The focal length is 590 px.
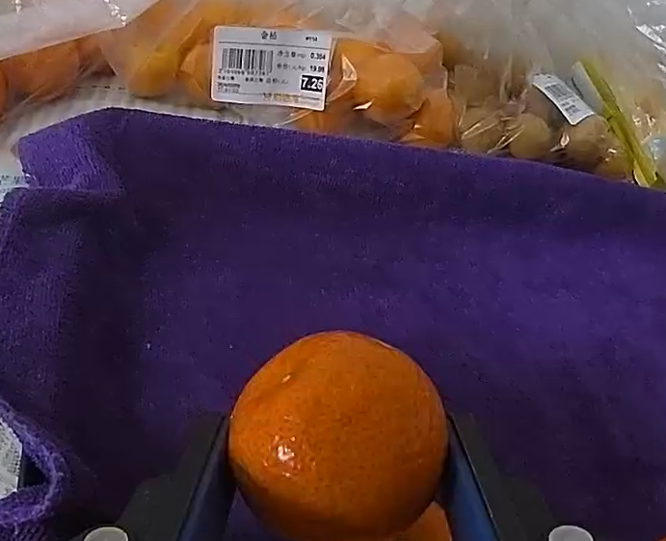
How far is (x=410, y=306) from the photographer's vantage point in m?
0.21

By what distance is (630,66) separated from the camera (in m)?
0.25

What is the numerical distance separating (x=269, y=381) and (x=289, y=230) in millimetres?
117

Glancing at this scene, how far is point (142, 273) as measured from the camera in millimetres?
188

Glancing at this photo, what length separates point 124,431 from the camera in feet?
0.49

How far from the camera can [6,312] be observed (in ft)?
0.42

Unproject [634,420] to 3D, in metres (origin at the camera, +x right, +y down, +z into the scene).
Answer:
(0.114, 0.057, 0.199)

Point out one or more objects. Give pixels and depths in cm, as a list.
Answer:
- purple towel (395, 263): 22.7 cm
- tangerine (337, 437): 9.7 cm

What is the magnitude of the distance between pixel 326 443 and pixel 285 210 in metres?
0.13

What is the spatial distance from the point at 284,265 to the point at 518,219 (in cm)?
10.6

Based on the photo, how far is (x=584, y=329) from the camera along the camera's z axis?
22.7 centimetres

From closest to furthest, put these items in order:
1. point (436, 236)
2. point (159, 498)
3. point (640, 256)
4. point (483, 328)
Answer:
point (159, 498) < point (483, 328) < point (436, 236) < point (640, 256)

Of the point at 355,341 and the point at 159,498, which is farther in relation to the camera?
the point at 355,341

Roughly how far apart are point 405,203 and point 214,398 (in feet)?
0.36

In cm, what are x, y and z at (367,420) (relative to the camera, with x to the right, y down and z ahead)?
(0.6, 2.6, 9.9)

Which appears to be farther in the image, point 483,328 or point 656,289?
point 656,289

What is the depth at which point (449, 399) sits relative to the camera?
0.19m

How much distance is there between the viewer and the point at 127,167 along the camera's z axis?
0.609 feet
